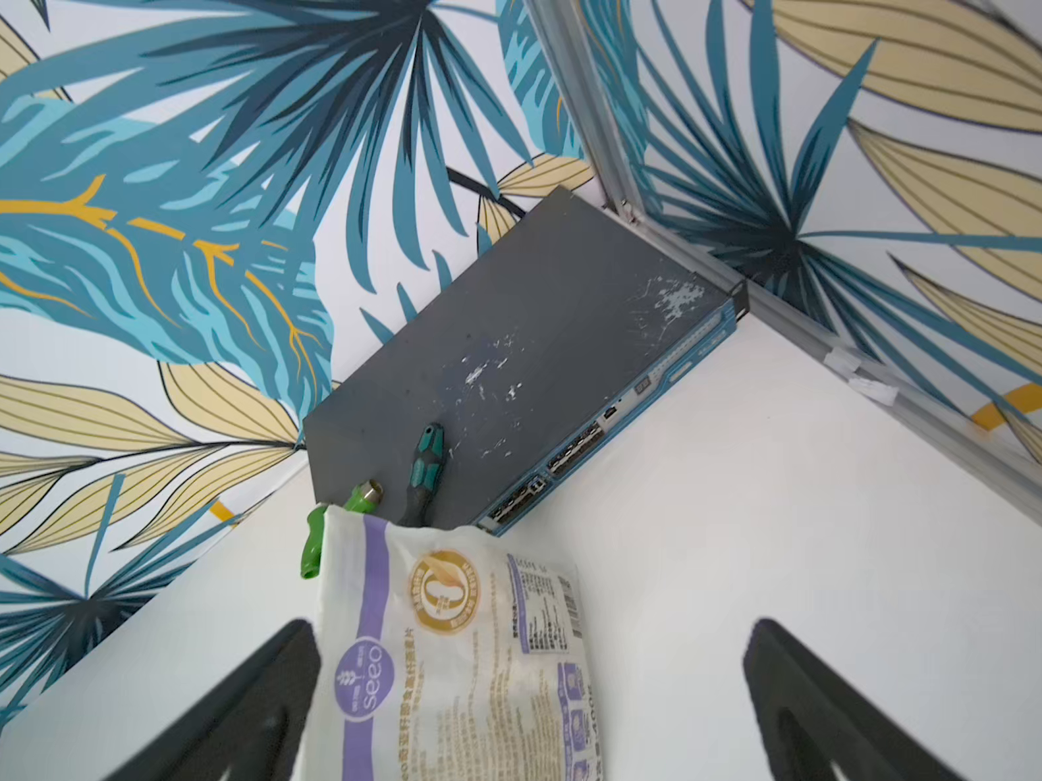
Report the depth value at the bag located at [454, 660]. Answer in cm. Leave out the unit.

23.6

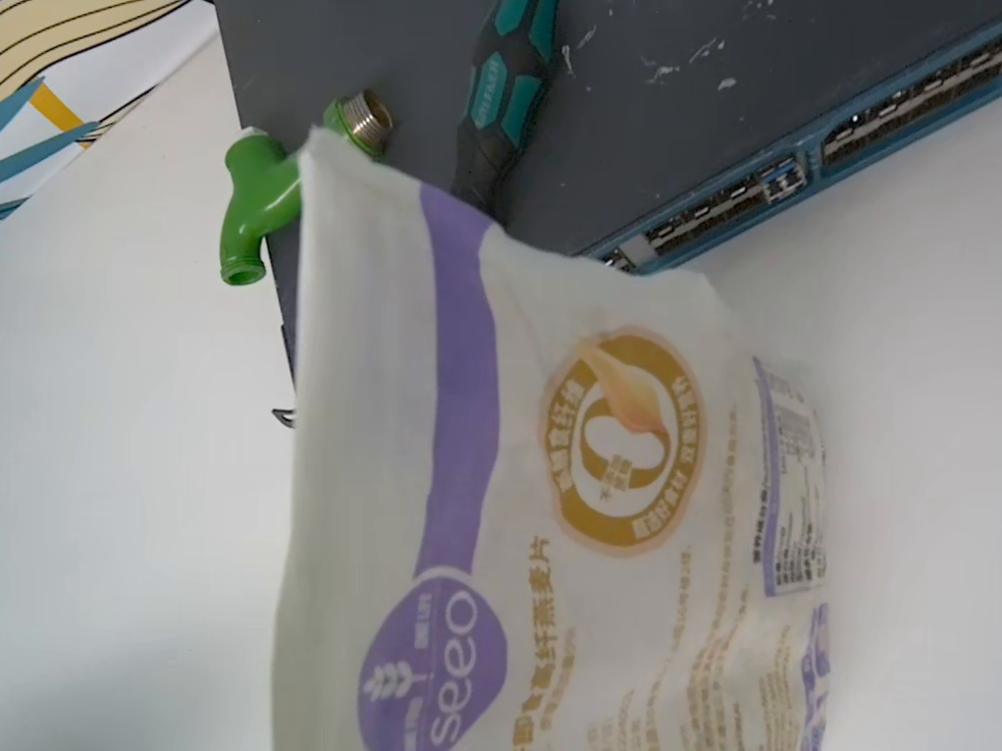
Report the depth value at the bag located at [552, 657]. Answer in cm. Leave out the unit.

12.6

